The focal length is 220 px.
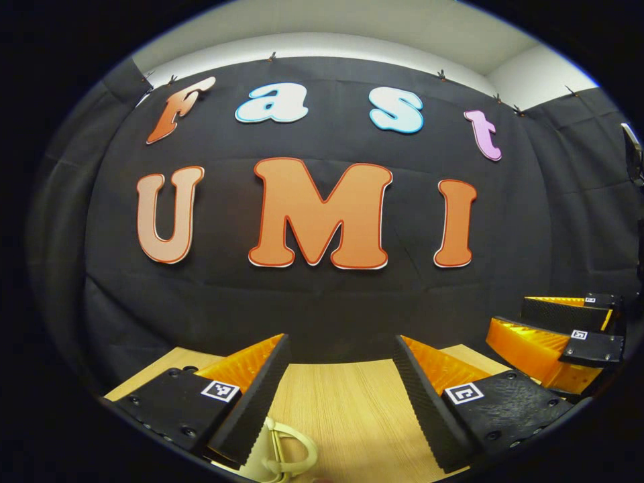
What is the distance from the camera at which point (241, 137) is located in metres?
0.572

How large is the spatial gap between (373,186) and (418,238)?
231mm

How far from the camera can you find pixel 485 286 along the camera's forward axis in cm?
65.5

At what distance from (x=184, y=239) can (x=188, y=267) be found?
3.94 inches

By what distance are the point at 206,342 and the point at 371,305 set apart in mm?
595

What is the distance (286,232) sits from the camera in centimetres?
59.8

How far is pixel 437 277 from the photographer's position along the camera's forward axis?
635 millimetres

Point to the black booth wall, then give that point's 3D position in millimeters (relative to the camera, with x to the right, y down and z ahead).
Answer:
(332, 302), at (29, 207, 621)

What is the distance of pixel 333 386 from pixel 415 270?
476 mm

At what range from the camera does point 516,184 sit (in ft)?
2.118

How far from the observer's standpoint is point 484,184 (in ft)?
2.072

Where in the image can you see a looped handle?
(288, 455)

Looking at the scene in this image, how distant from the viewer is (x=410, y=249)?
624mm

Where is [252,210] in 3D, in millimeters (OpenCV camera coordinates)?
(-199, -98, 586)

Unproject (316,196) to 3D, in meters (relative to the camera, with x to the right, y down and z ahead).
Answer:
(-0.018, -0.142, 0.592)

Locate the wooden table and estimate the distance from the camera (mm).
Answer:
(345,402), 389 mm

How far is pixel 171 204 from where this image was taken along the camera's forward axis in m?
0.567
